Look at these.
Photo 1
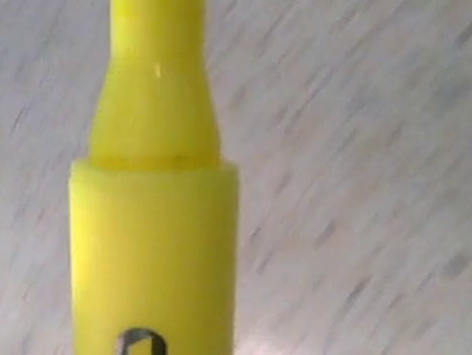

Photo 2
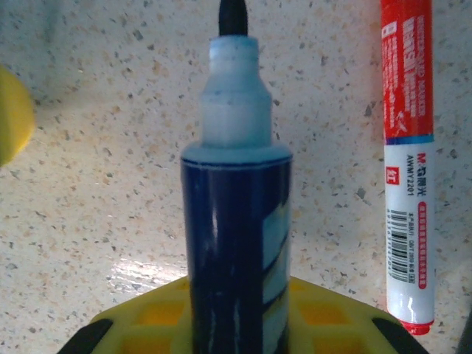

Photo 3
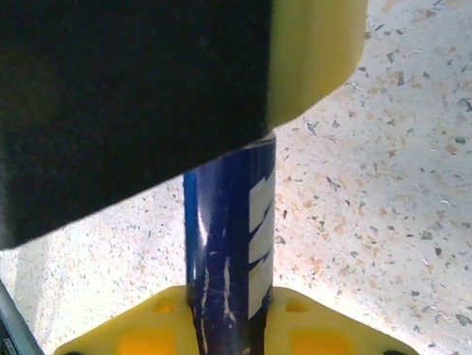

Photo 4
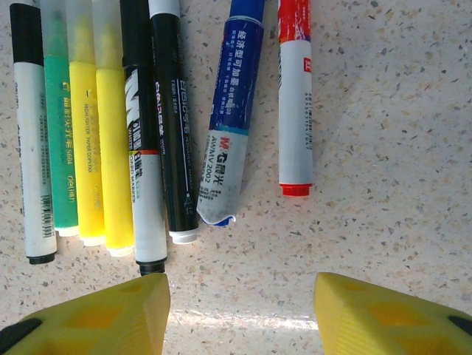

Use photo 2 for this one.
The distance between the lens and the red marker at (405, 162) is 9.5 cm.
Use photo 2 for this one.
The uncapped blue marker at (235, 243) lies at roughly 4.8 cm from the camera.
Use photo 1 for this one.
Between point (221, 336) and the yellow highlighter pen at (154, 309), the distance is 0.7 cm.
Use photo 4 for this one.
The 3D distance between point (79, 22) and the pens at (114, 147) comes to 6.9 cm.
